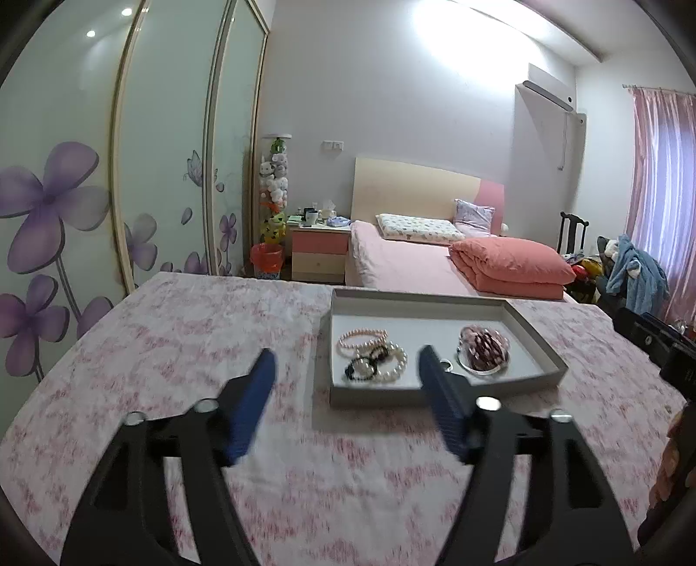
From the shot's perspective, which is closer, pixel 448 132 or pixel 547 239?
pixel 448 132

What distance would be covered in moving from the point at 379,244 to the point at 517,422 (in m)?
1.755

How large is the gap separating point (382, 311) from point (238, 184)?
6.024 ft

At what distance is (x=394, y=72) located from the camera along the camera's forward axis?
179.4 centimetres

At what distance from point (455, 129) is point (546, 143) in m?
1.220

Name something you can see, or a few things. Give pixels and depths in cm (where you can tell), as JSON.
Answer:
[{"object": "shallow grey tray", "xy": [540, 344], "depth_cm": 33.6}, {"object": "dark bracelet", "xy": [374, 355]}, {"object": "table cloth", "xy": [174, 331], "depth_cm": 32.5}, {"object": "silver bangle", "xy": [484, 348]}]

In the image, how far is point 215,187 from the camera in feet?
4.732

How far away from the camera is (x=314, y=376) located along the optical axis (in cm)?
29.4

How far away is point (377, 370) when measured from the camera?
30.2 cm

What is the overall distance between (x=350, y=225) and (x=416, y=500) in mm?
2145

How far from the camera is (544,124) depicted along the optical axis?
77.07 inches

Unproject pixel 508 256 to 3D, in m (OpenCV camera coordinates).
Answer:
(0.854, -0.141, 1.238)

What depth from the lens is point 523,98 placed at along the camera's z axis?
185.1cm

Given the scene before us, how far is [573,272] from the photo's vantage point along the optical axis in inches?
46.84

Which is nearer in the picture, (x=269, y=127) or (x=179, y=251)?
(x=179, y=251)

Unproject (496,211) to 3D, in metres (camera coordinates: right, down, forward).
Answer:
(1.460, -0.702, 2.274)

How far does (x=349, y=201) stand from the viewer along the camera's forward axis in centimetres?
227.3

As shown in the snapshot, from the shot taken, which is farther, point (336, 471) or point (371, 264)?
point (371, 264)
